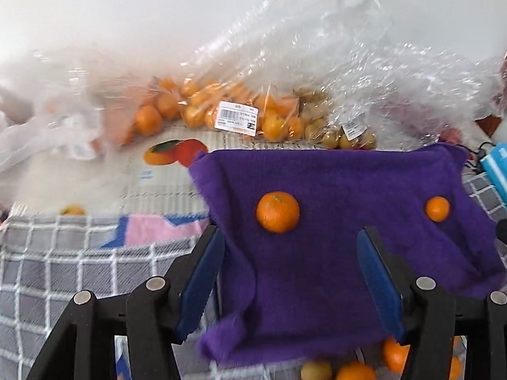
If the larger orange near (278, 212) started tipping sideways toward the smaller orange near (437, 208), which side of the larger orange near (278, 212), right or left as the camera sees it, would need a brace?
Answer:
right
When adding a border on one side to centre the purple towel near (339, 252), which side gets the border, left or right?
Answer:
right
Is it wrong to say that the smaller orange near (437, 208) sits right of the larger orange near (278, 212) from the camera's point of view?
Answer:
no
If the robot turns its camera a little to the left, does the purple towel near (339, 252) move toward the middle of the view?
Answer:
no
